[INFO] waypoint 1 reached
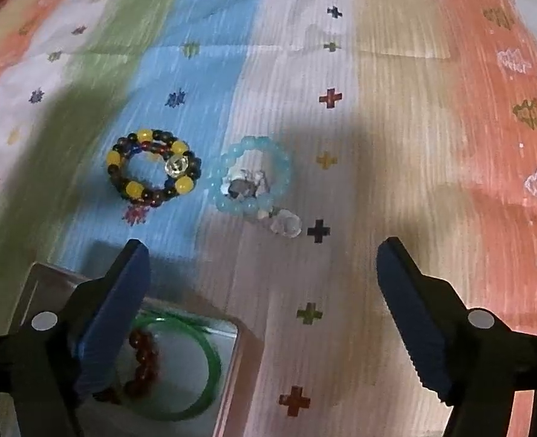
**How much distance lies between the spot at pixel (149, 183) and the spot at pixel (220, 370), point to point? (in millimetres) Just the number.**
156

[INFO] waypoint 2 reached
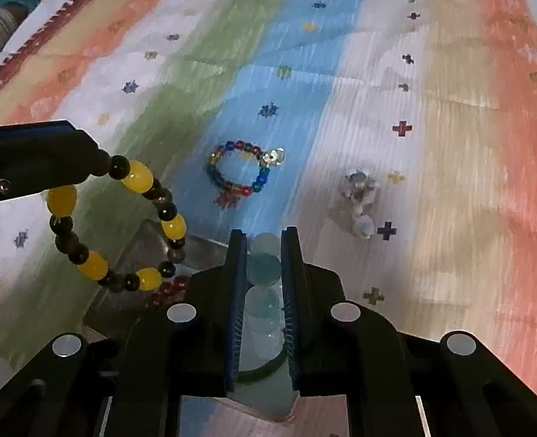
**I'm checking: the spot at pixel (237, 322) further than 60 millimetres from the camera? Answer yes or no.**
yes

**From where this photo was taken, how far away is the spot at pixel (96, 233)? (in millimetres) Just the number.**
316

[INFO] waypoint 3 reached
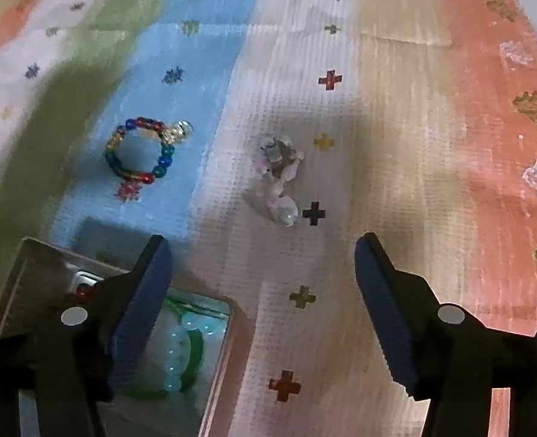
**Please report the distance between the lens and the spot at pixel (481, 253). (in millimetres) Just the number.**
226

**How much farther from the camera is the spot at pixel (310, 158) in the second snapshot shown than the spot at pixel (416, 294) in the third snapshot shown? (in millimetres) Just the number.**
253

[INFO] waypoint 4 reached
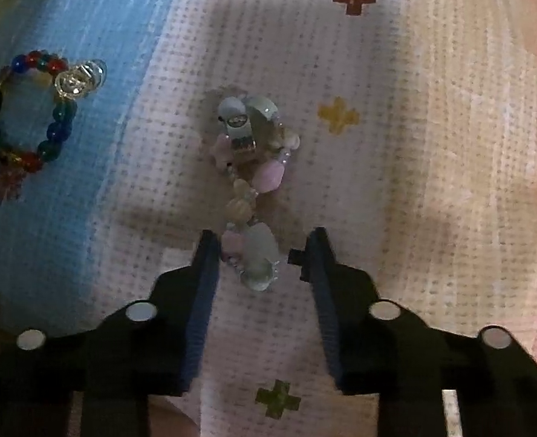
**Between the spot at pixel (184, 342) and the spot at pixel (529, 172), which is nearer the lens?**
spot at pixel (184, 342)

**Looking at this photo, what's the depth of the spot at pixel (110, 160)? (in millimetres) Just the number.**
143

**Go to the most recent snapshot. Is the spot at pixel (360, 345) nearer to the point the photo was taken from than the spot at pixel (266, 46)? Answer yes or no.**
yes

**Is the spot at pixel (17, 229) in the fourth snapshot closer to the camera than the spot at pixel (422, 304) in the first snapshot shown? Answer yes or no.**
no

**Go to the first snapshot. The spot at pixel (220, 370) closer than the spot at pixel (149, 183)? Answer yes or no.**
yes

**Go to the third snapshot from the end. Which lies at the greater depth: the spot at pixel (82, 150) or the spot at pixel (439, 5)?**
spot at pixel (439, 5)

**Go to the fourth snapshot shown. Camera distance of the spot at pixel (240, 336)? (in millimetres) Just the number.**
133

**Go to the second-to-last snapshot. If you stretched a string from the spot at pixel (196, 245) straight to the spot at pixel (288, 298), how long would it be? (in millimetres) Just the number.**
72

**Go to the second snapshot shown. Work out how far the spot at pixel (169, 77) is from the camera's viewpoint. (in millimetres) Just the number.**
425

